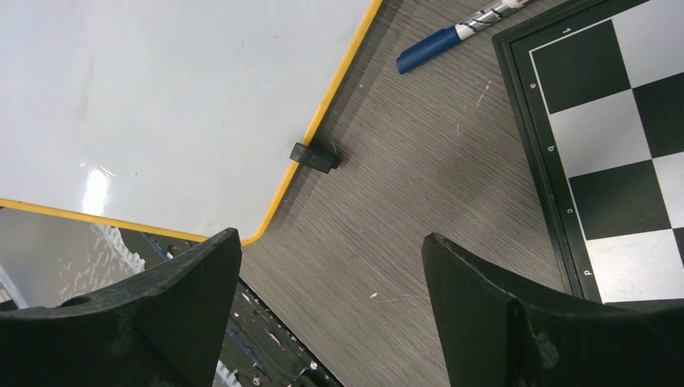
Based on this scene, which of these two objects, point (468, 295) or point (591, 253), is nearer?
point (468, 295)

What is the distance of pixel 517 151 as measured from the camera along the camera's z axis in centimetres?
21.4

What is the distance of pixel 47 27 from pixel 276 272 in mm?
241

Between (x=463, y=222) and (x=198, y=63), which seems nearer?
(x=198, y=63)

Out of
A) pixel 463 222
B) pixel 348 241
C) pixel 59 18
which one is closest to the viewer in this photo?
pixel 59 18

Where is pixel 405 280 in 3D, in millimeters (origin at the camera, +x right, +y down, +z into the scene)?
(52, 64, 268)

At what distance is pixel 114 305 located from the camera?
7.1 cm

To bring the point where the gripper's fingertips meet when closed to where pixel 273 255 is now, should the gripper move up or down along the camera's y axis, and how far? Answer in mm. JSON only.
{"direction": "down", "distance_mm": 36}

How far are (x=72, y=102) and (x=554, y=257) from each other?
11.67 inches

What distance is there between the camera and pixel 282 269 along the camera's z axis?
0.330 m

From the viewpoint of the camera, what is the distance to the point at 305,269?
31.5cm

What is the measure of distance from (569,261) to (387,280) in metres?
0.126

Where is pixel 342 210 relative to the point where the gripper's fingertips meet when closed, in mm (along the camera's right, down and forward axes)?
(7, -8, 136)

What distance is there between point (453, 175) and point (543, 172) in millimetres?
56

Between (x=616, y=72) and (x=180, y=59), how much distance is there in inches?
9.10

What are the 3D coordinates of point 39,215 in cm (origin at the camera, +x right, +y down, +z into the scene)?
(-49.9, 3.0, 57.7)

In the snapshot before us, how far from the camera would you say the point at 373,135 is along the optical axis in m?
0.260

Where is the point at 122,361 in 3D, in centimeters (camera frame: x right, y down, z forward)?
(-4.3, 3.2, 6.8)

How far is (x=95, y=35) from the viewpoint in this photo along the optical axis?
7.00 inches

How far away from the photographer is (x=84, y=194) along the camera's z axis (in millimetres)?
228

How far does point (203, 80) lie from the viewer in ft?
0.701

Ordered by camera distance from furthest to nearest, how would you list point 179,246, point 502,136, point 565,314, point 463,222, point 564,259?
point 179,246
point 463,222
point 502,136
point 564,259
point 565,314

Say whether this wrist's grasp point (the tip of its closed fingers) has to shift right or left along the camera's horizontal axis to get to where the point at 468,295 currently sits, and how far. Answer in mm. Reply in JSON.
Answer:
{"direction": "right", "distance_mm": 40}

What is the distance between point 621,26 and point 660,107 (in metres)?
0.043

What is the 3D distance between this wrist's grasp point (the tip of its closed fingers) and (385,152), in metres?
0.126

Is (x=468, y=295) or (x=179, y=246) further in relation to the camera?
(x=179, y=246)

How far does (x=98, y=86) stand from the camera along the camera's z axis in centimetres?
19.2
